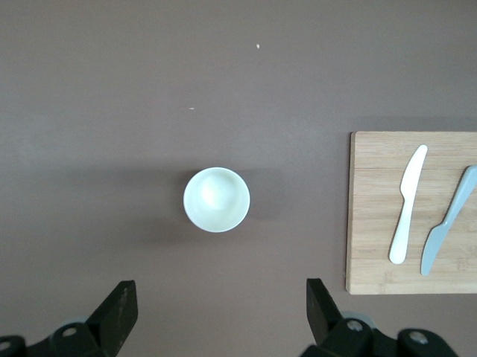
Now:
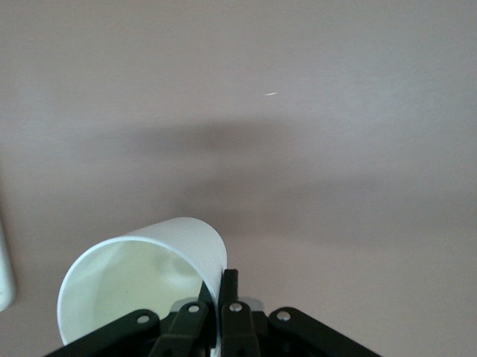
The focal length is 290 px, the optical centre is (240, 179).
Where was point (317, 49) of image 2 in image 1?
[225, 83]
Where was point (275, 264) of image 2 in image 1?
[192, 231]
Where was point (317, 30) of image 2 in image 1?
[225, 71]
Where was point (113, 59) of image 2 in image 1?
[80, 74]
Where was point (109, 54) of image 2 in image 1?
[77, 70]
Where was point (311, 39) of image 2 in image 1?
[221, 76]
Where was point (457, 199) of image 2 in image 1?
[312, 186]
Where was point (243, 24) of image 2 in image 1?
[177, 61]
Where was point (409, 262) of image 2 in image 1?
[284, 229]
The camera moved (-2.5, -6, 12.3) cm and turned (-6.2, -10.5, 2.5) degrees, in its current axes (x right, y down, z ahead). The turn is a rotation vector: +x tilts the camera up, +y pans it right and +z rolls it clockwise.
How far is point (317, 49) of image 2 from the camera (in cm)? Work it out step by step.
Same point in image 1: (225, 83)
Lens distortion: small
Without the rotation = (225, 83) rotated by (6.2, 10.5, -2.5) degrees = (274, 46)
Shift in x = 274 − 317 = -43 px
Pixels from centre = 274 − 240 = 34 px
Depth = (focal length × move right − pixels from centre × move ahead) / shift = (290 × (-2.5) − 34 × 12.3) / (-43) = (-725 − 418.2) / (-43) = -1143.2 / (-43) = 26.6 cm
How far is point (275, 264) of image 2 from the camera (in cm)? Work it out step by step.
Same point in image 1: (192, 231)
Lens distortion: small
Without the rotation = (192, 231) rotated by (6.2, 10.5, -2.5) degrees = (247, 199)
Shift in y = 199 − 264 = -65 px
Pixels from centre = 199 − 179 = 20 px
Depth = (focal length × move down − pixels from centre × move ahead) / shift = (290 × (-6) − 20 × 12.3) / (-65) = (-1740 − 246) / (-65) = -1986 / (-65) = 30.6 cm
